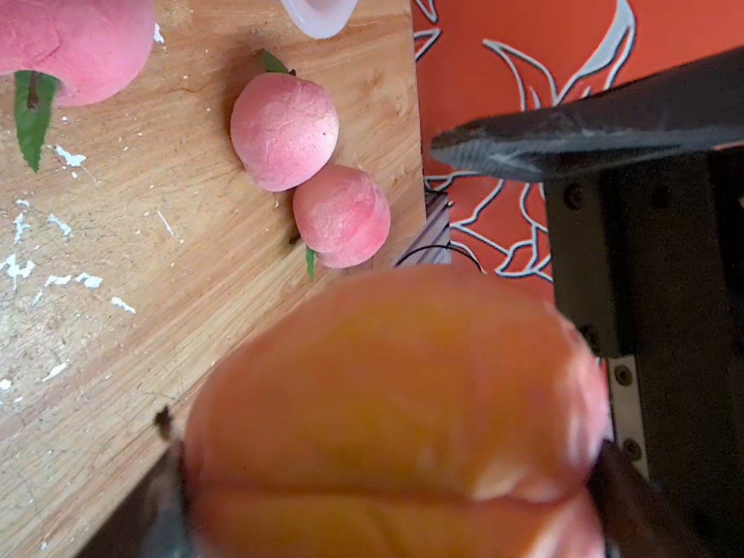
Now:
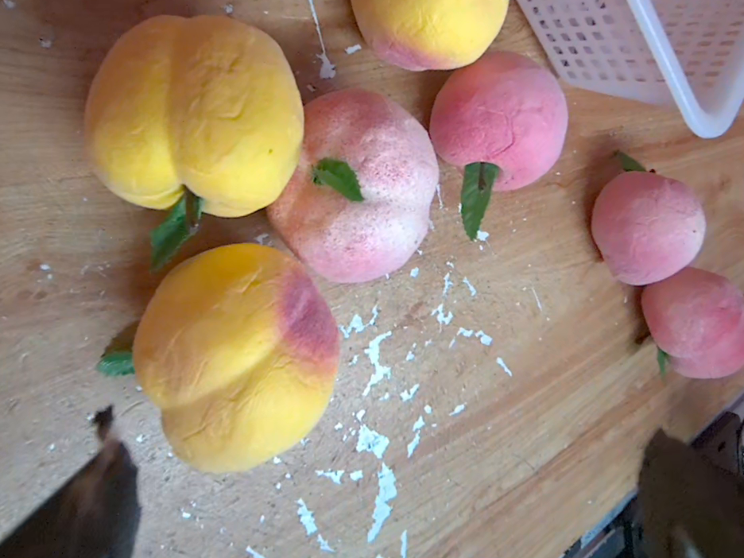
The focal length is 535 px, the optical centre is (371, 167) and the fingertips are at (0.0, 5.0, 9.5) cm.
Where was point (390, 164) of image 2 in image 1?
out of view
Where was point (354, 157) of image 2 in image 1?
out of view
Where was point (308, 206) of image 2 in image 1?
out of view
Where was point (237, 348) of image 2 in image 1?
out of view
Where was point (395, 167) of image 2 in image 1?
out of view
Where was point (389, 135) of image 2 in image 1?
out of view
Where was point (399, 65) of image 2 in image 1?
out of view
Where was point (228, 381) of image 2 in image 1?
out of view
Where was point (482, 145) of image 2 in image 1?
[16, 48]
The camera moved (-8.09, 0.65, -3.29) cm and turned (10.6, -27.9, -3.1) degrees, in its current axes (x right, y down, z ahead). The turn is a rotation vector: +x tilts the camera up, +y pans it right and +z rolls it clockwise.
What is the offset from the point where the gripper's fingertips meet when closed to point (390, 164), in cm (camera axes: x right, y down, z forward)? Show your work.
In image 1: out of view, so can't triangulate
Estimated depth: about 21.9 cm
Right of the camera = (x - centre x) * depth / focal length = (390 - 371) * 21.9 / 535 = 0.8 cm
Down from the camera = (y - centre y) * depth / focal length = (164 - 167) * 21.9 / 535 = -0.1 cm
From the fingertips = (right, down, depth) - fingertips = (0.8, -0.1, 21.9) - (0.0, 5.0, 9.5) = (0.8, -5.1, 12.4) cm
Between the fingers? no
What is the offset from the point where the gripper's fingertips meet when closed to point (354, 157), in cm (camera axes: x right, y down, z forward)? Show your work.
In image 1: out of view, so can't triangulate
Estimated depth: about 21.8 cm
Right of the camera = (x - centre x) * depth / focal length = (354 - 371) * 21.8 / 535 = -0.7 cm
Down from the camera = (y - centre y) * depth / focal length = (157 - 167) * 21.8 / 535 = -0.4 cm
From the fingertips = (right, down, depth) - fingertips = (-0.7, -0.4, 21.8) - (0.0, 5.0, 9.5) = (-0.7, -5.4, 12.3) cm
Between the fingers? no
